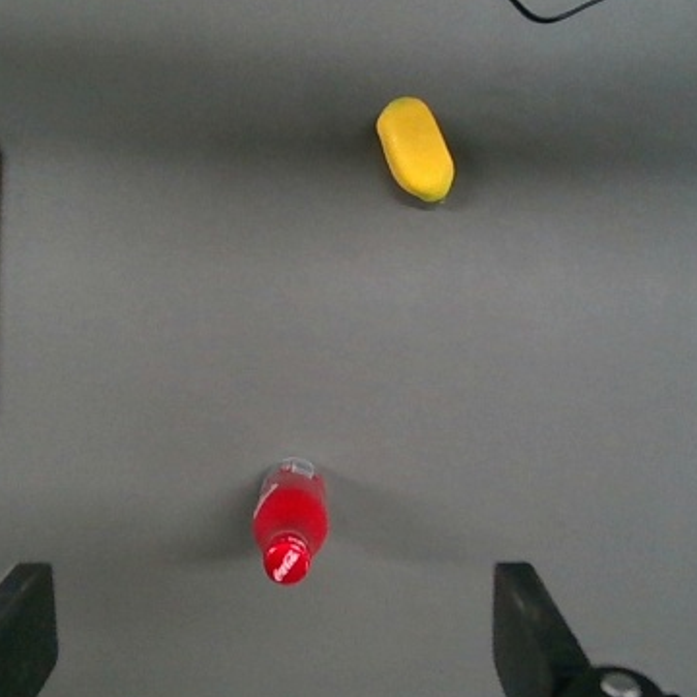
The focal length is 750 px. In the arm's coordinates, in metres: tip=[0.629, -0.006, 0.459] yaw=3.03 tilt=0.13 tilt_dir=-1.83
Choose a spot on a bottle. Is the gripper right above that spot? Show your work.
Bottle: pixel (289, 517)
Going straight down, the gripper lands at: (294, 386)
Offset right in the image ~ -0.003 m
Offset up in the image ~ -0.073 m
Image right, in the arm's axes = (cos(yaw), sin(yaw)) = (cos(3.03), sin(3.03)) = (-0.994, 0.111)
Image up, in the arm's axes = (-sin(yaw), cos(yaw)) = (-0.111, -0.994)
Move = offset right * image right + offset up * image up = -0.003 * (-0.994, 0.111) + (-0.073) * (-0.111, -0.994) = (0.011, 0.072) m
Goal = tip + move = (0.629, -0.006) + (0.011, 0.072) = (0.640, 0.066) m
Length of the move = sqrt(0.011**2 + 0.072**2) = 0.073 m
Lined up (within 0.02 m)? 0.073 >= 0.02, so no
